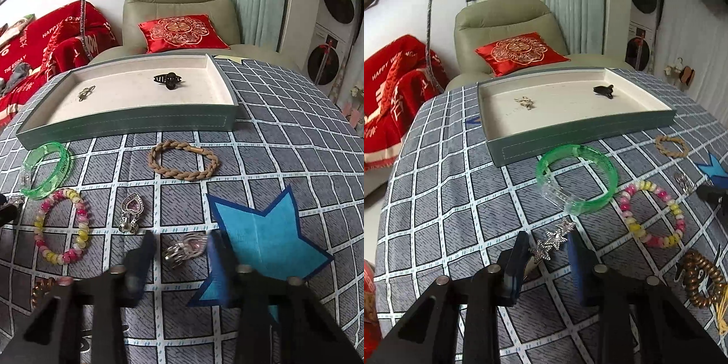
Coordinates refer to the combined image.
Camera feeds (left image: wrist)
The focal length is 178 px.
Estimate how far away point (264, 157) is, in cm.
17.0
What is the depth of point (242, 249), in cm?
12.4
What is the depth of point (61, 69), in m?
0.58
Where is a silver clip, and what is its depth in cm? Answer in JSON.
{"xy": [184, 250], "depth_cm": 12.5}
